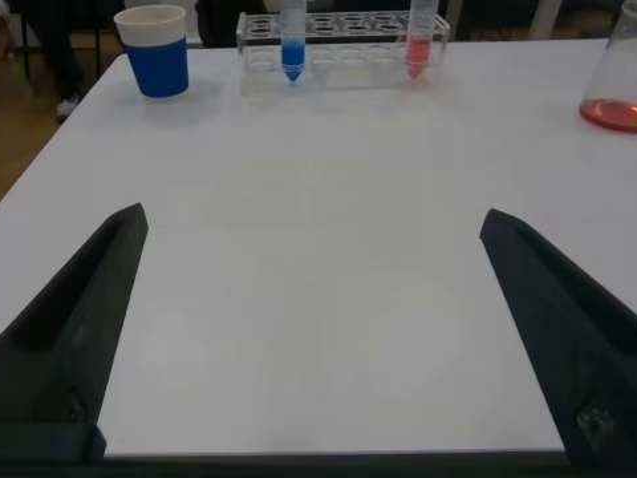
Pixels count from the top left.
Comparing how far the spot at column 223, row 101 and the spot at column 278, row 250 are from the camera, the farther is the spot at column 223, row 101.
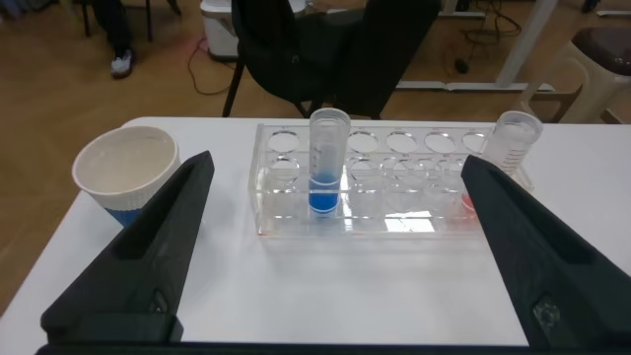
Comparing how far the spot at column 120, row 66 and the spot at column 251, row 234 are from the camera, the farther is the spot at column 120, row 66.
